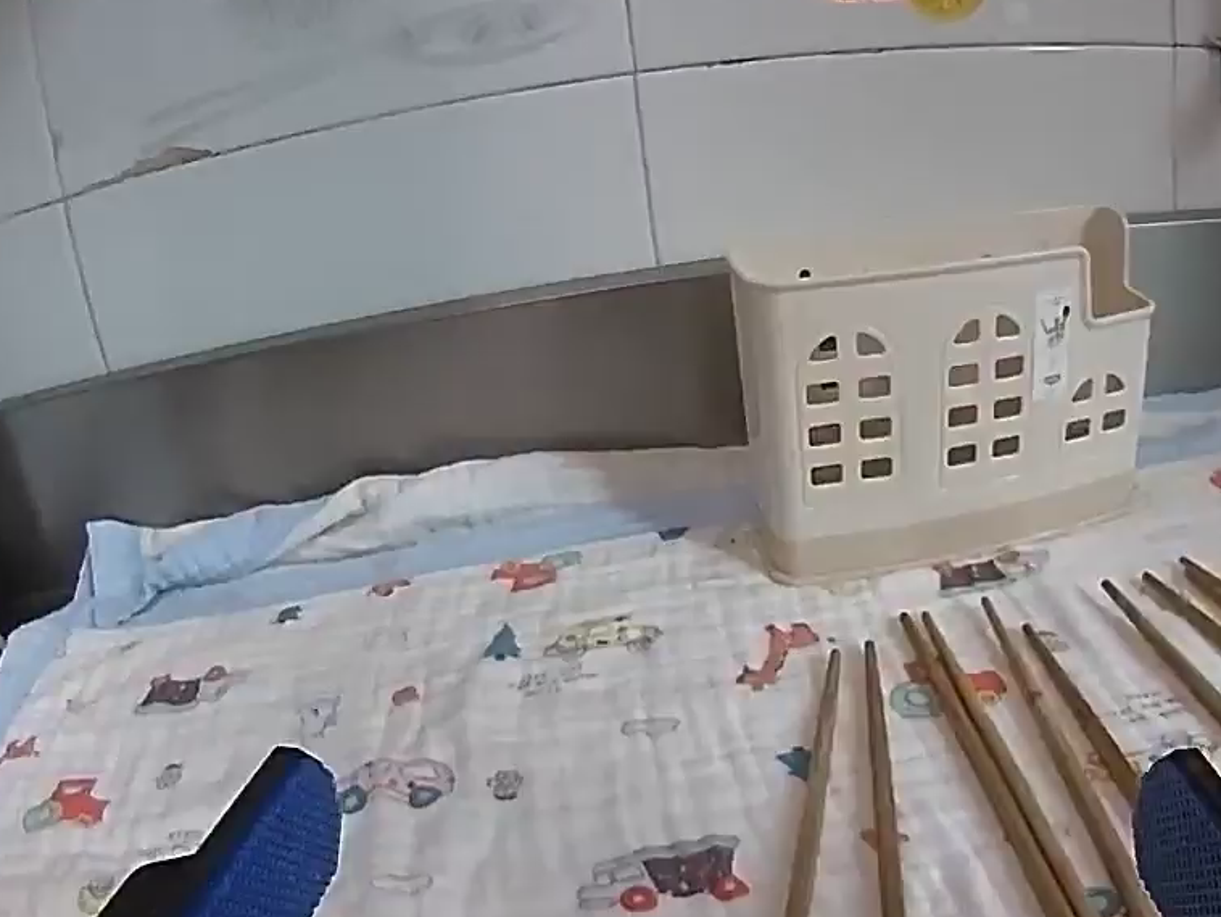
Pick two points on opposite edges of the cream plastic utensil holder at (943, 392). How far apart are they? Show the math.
Physical size ≈ 15.5 cm
Edge pixels: (932, 229), (975, 556)
Apparent size = √((975 - 932)² + (556 - 229)²) = 330 px
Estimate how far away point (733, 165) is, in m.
0.52
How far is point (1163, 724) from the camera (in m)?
0.34
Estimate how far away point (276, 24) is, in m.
0.44
